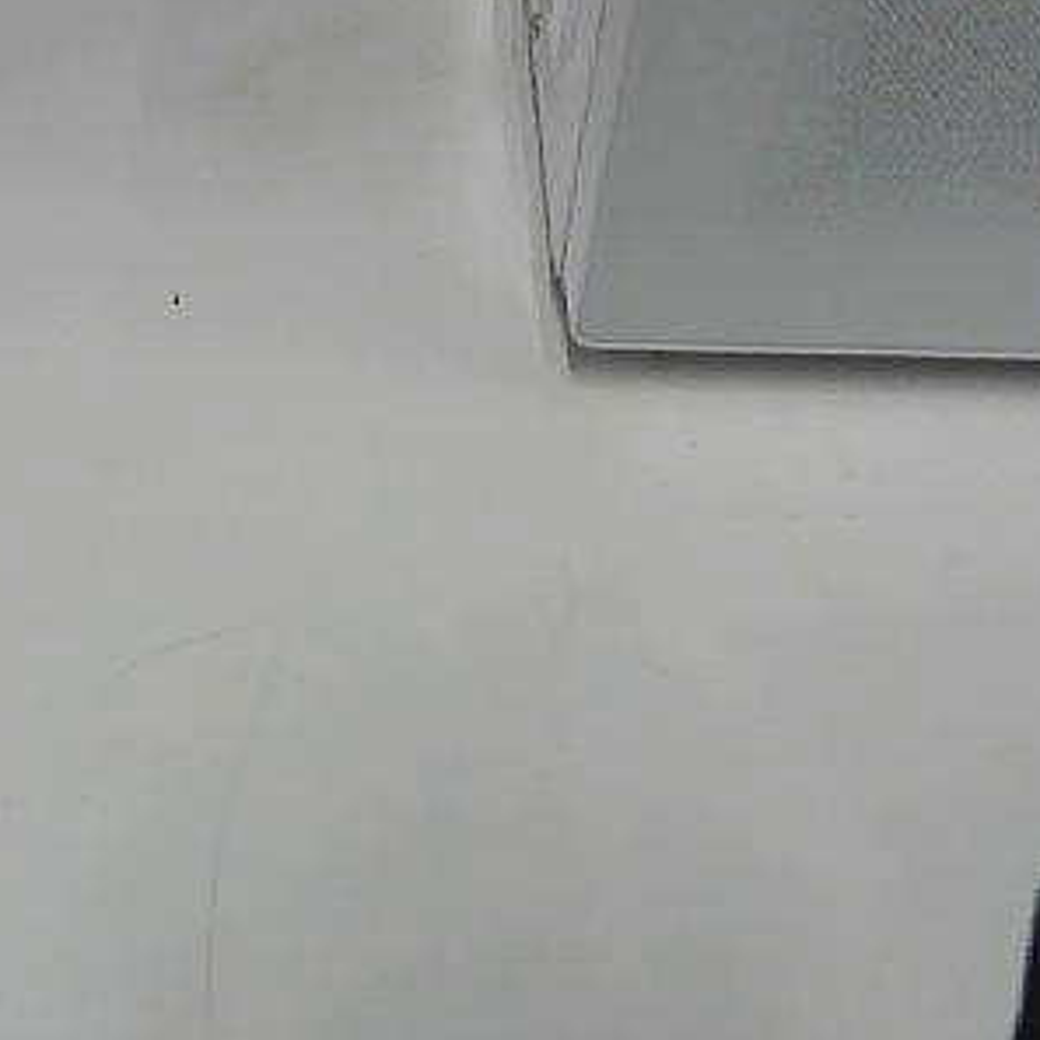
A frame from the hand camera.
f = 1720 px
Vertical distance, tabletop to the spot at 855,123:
97 millimetres
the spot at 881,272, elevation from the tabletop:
47 millimetres
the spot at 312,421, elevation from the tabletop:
0 millimetres
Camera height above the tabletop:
363 millimetres
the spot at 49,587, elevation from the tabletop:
0 millimetres
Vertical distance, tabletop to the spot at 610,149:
87 millimetres
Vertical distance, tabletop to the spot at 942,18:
128 millimetres
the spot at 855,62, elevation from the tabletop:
116 millimetres
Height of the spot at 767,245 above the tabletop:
56 millimetres
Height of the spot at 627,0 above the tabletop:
129 millimetres
